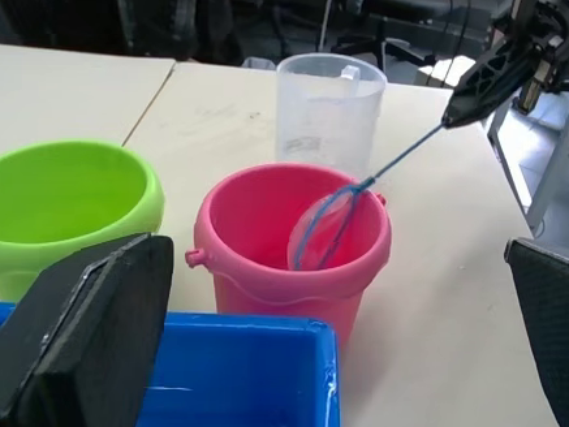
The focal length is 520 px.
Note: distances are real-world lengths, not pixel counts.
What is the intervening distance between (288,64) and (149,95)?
0.273 m

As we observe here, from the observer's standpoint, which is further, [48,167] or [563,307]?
[48,167]

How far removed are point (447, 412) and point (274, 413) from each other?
0.360 ft

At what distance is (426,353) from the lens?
1.108 ft

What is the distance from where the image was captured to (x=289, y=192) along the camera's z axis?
0.347m

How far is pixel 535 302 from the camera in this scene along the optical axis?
0.088m

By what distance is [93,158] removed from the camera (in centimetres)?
34.3

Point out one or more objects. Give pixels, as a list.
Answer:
- cup [328, 115]

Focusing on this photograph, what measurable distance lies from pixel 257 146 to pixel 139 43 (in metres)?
0.524

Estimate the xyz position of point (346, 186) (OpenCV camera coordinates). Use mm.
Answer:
(39, -17, 322)

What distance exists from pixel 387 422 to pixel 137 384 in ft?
0.816

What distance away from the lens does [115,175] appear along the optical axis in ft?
1.114

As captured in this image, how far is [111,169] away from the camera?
340 mm

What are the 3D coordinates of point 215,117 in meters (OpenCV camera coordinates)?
(-0.082, -0.113, 0.613)

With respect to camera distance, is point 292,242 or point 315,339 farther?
point 292,242

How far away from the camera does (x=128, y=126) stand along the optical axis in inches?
23.20

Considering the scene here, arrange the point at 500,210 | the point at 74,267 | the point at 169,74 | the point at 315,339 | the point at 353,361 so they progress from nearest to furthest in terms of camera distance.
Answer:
the point at 74,267
the point at 315,339
the point at 353,361
the point at 500,210
the point at 169,74

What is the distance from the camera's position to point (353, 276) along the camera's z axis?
269 mm
